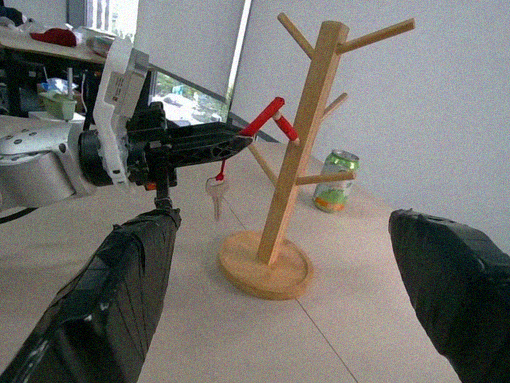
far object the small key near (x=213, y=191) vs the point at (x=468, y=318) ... The small key near (x=213, y=191).
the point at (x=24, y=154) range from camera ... 23.4 cm.
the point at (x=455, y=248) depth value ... 7.0 cm.
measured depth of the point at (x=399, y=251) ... 9.4 cm.
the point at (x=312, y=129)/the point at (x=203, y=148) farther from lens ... The point at (x=312, y=129).
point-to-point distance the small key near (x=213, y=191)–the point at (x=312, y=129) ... 11.9 cm.
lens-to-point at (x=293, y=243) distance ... 42.3 cm.
